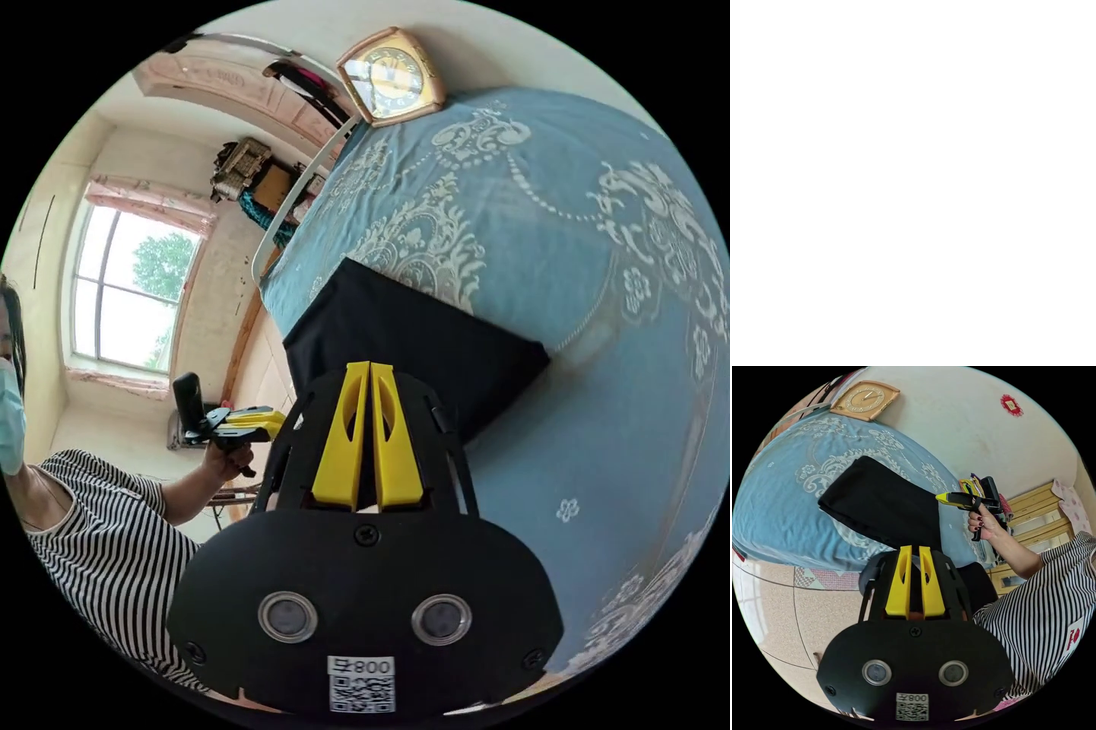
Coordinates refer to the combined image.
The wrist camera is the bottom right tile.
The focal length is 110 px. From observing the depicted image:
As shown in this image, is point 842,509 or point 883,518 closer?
point 842,509

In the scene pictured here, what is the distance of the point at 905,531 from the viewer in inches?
11.62

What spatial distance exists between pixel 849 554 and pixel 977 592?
0.627 meters

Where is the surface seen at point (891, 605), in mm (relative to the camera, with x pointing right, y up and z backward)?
(-16, -36, -64)

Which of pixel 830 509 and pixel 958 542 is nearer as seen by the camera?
pixel 830 509

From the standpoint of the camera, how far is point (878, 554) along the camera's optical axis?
25.7 centimetres

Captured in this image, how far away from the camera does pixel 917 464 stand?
0.529 metres

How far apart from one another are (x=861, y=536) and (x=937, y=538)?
0.899ft

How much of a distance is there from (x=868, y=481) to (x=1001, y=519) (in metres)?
1.580

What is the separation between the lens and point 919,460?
1.858ft

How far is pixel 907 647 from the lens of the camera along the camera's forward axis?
0.040 m

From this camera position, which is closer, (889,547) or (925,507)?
(889,547)

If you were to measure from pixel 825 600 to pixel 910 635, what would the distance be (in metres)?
0.819

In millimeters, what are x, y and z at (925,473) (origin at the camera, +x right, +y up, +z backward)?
(63, 481, -558)

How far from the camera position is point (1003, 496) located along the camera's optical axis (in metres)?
1.285

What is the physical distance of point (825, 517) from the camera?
0.170 m

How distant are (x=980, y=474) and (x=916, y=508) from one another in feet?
4.296

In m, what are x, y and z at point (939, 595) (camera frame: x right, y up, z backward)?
(0.017, -0.031, -0.071)

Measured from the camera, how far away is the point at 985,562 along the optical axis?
2.506 ft

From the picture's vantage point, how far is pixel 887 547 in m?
0.259

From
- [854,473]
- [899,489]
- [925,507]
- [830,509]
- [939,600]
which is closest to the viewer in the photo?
[939,600]

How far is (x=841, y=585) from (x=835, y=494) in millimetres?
677

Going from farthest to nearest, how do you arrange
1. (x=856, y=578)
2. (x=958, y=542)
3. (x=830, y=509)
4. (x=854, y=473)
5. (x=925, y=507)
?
(x=856, y=578) > (x=958, y=542) > (x=925, y=507) > (x=854, y=473) > (x=830, y=509)
